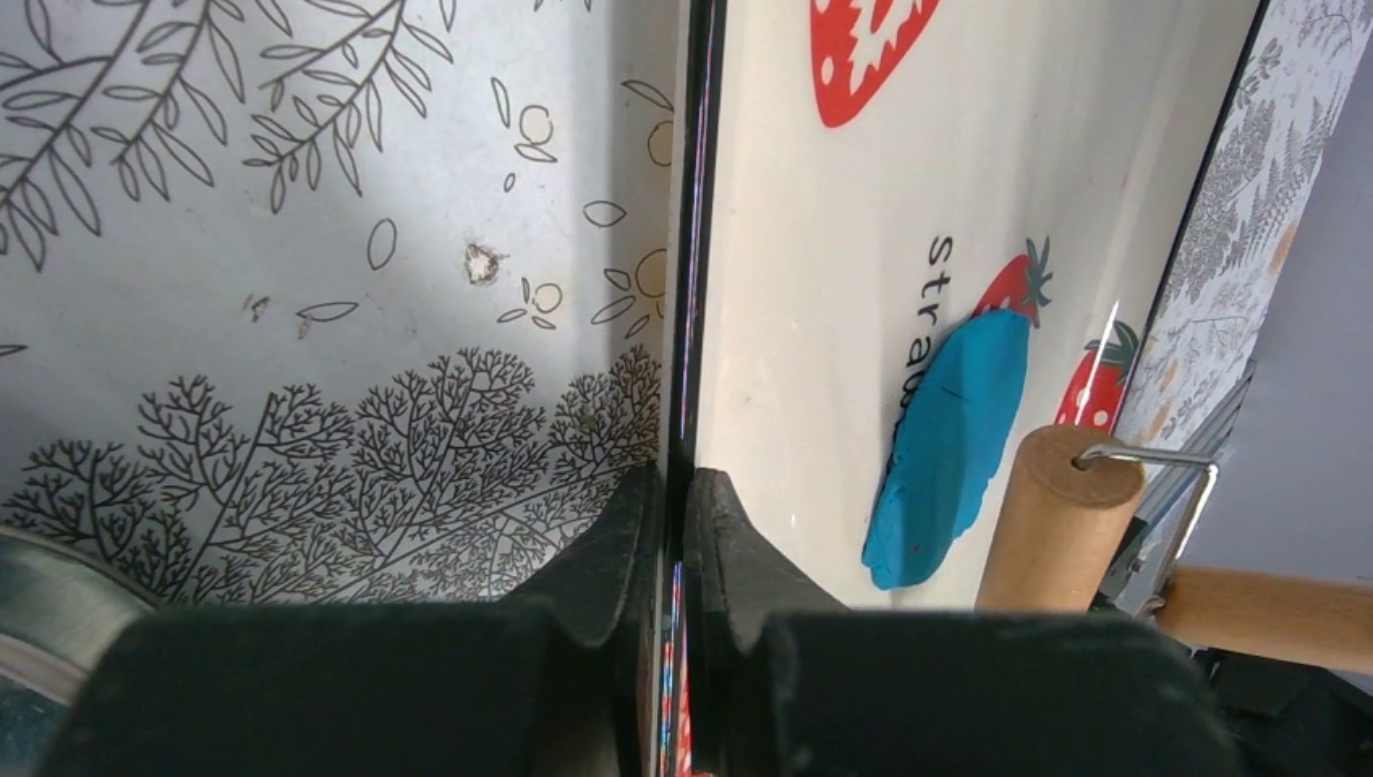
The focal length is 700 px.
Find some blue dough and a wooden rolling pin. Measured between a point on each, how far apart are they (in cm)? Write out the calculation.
Blue dough: at (965, 403), depth: about 22.9 cm
Wooden rolling pin: at (1289, 619), depth: about 18.8 cm
Gap in the image plane: about 9.3 cm
Depth gap = 22.9 - 18.8 = 4.1 cm
Straight-line distance = sqrt(gap in the image plane^2 + depth gap^2) = sqrt(9.3^2 + 4.1^2) = 10.2 cm
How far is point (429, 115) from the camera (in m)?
0.099
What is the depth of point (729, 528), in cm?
10.2
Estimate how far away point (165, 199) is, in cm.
8.3
